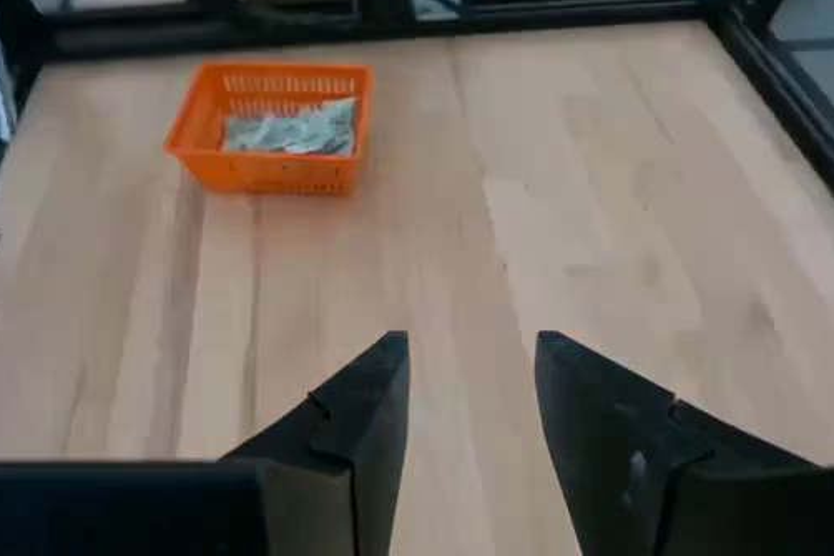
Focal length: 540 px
**Work out how much the end effector should move sideways and vertically to point at the orange tray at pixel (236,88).**
175 millimetres to the left; 34 millimetres up.

**Teleop check — nudging the hand 640 millimetres forward, would it still be short of the orange tray?**
Nope.

